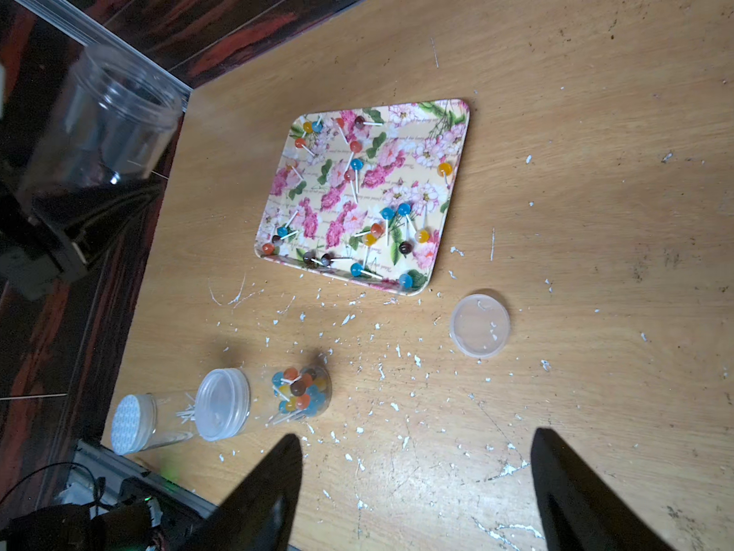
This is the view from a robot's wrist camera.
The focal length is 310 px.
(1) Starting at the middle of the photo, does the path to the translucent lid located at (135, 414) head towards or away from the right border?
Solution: away from
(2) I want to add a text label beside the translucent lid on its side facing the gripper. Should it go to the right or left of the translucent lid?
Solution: right
